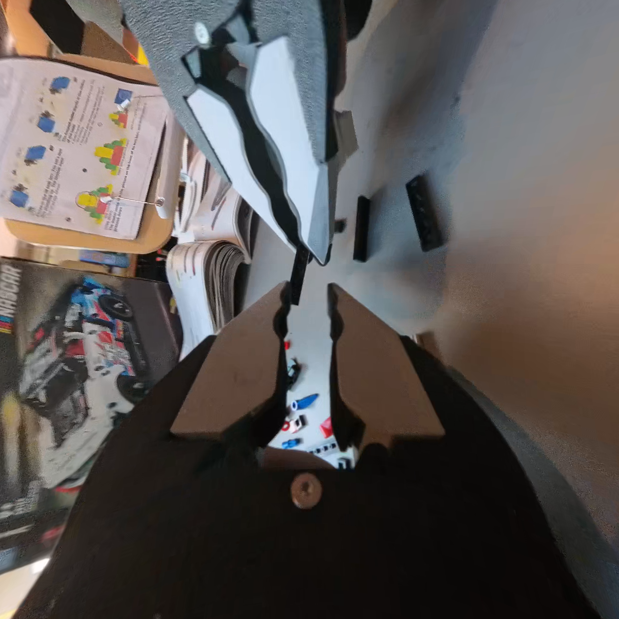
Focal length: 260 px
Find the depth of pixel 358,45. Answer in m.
roughly 0.188 m

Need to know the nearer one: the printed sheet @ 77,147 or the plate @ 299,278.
the plate

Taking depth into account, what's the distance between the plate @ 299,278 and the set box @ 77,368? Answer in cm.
roughly 46.7 cm

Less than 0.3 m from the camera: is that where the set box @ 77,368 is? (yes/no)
no

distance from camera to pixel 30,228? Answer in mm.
roughly 395 mm

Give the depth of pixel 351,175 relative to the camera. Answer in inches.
roughly 7.1 in

